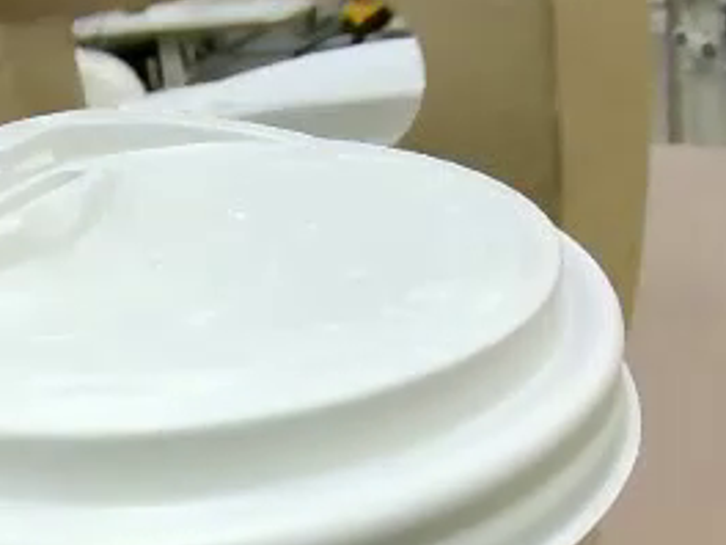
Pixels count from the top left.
### Range to the spot at pixel <202, 194> (inches)? Answer in a sentence.
The camera sees the spot at pixel <202, 194> at a depth of 3.8 inches.

### Range to the spot at pixel <26, 94> (inches)? Answer in a sentence.
The camera sees the spot at pixel <26, 94> at a depth of 6.4 inches.

### Range to the spot at pixel <534, 191> (inches)? Answer in a sentence.
The camera sees the spot at pixel <534, 191> at a depth of 6.0 inches.

### Range to the spot at pixel <281, 166> (inches)? Answer in a sentence.
The camera sees the spot at pixel <281, 166> at a depth of 4.1 inches.

### Range to the spot at pixel <45, 505> (inches)? Answer in a sentence.
The camera sees the spot at pixel <45, 505> at a depth of 2.3 inches.

### Range to the spot at pixel <78, 331> (inches)? Answer in a sentence.
The camera sees the spot at pixel <78, 331> at a depth of 2.8 inches.

### Tell me the distance between the spot at pixel <202, 194> and the spot at pixel <78, 331>. Measure in inches. Answer in a sentence.
The estimated distance from the spot at pixel <78, 331> to the spot at pixel <202, 194> is 1.1 inches.

### How far away from the viewer does the spot at pixel <251, 20> sit (inches)? Tell me briefly.
The spot at pixel <251, 20> sits 82.2 inches from the camera.

